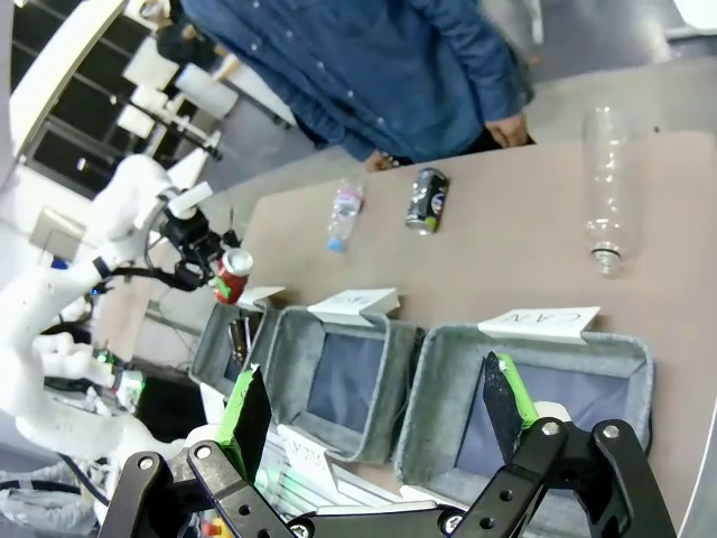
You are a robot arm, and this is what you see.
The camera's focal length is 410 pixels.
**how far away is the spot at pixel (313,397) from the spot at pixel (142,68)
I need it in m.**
They're about 5.011 m apart.

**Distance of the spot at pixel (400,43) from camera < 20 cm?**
no

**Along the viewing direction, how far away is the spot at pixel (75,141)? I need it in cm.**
Depth: 489.1 cm.

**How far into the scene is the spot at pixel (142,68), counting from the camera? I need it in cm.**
Its depth is about 402.4 cm.

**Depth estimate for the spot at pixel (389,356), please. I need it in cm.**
About 55.6 cm.

